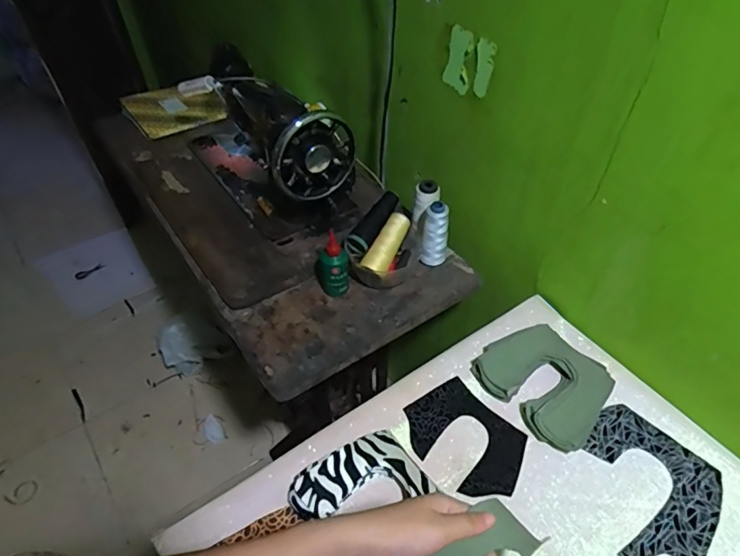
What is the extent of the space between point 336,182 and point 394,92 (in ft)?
0.646

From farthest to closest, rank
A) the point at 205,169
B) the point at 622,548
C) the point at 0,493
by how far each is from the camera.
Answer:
the point at 0,493
the point at 205,169
the point at 622,548

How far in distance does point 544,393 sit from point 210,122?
85.4cm

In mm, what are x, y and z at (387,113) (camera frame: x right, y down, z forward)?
(33, -285, 875)

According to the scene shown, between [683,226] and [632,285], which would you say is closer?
[683,226]

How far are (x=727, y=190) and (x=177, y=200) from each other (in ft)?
2.753

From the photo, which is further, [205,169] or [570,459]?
[205,169]

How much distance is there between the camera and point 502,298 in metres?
0.828

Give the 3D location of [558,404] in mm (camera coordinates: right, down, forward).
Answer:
(245, 163, 611)

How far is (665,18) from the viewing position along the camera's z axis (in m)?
0.460

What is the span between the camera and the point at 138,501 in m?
1.261

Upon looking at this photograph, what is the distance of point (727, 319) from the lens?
52.4 centimetres

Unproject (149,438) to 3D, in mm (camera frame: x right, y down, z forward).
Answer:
(-608, 447, 1375)

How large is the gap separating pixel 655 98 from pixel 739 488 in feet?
1.514

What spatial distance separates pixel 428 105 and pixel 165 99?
64.9cm

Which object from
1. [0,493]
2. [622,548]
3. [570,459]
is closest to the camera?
[622,548]

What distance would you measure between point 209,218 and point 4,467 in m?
1.001

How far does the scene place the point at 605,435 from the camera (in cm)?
60.2

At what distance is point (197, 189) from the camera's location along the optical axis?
0.950m

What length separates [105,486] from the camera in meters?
1.278

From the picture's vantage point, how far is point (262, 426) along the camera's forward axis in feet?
4.480

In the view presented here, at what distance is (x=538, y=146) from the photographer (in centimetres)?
66.6

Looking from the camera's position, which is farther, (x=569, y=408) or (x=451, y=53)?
(x=451, y=53)
